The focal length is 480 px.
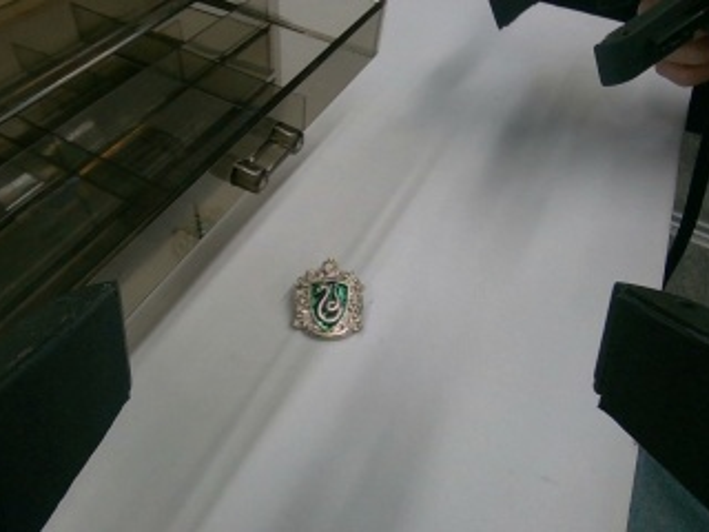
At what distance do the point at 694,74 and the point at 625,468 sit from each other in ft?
0.76

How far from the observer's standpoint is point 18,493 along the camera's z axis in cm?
5.7

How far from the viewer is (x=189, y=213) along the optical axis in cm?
15.1

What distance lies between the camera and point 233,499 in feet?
0.61

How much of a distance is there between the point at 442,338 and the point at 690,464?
166 millimetres

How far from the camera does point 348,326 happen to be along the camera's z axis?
0.762ft

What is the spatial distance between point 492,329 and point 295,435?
110mm

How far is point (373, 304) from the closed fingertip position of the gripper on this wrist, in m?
0.13

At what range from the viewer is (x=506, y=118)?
35.2cm

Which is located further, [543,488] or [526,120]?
[526,120]

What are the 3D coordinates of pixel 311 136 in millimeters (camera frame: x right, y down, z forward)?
(-29, -87, 320)

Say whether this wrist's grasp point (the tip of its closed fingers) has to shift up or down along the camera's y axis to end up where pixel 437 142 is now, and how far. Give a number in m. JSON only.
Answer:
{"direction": "up", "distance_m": 0.090}

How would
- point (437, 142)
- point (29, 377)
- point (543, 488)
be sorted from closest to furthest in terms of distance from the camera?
point (29, 377) → point (543, 488) → point (437, 142)

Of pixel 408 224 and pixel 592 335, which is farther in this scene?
pixel 408 224

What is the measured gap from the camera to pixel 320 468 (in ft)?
0.64

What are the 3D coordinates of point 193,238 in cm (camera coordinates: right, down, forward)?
(-5.5, -0.9, 16.0)

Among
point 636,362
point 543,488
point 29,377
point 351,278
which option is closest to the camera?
point 29,377

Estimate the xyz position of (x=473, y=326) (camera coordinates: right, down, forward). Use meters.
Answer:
(0.059, 0.030, 0.245)

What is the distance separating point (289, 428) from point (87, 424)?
0.14m

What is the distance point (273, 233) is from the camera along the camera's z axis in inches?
10.50

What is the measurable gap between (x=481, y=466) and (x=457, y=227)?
133 millimetres

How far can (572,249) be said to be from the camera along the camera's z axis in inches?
11.14

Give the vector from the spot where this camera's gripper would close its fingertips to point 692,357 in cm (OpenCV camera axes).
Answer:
(4.7, 0.6, -4.2)

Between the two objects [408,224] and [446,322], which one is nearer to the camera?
[446,322]

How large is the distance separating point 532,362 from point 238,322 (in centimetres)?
14.3

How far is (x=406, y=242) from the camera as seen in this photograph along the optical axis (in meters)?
0.27

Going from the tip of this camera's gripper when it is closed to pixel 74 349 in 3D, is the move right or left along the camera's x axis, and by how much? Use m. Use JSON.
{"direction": "left", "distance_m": 0.042}
